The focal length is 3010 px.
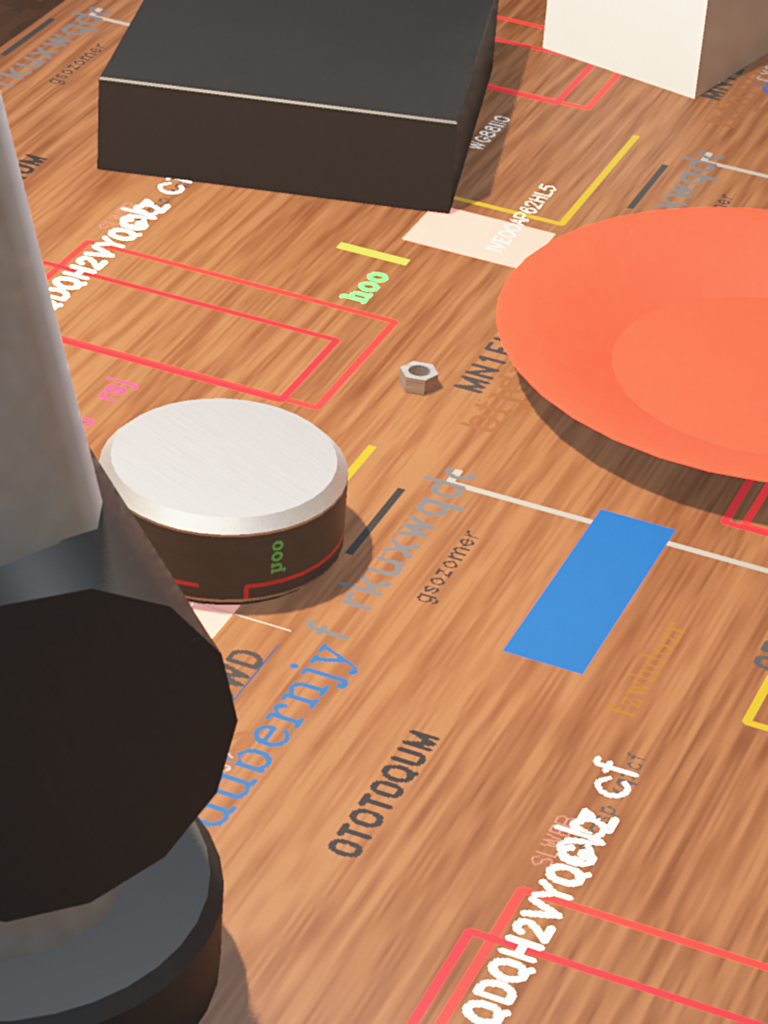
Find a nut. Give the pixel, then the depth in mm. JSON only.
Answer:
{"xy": [418, 378], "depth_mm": 1134}

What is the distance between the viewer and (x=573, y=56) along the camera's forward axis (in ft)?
4.62

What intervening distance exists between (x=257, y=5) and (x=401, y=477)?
1.075ft

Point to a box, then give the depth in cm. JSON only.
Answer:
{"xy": [301, 96], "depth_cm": 125.3}

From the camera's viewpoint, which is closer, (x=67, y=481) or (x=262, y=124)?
(x=67, y=481)

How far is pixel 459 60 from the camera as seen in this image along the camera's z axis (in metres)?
1.29

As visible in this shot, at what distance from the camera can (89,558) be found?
0.74 meters

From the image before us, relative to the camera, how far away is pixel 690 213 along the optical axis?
1236 mm

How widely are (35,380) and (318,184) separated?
55.7 centimetres

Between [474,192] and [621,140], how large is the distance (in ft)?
0.30

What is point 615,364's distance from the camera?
45.63 inches

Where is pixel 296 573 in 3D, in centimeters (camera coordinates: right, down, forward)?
(-2.9, 2.1, 101.1)

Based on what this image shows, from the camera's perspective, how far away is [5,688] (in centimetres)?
73.4

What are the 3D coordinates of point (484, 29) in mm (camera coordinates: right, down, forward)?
(44, -212, 1324)

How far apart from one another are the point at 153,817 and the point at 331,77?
56.2cm

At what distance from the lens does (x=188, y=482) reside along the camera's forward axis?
1.01m

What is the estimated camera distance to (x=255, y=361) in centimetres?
115.1

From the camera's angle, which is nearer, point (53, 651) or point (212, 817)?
point (53, 651)

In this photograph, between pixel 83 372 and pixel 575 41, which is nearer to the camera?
pixel 83 372
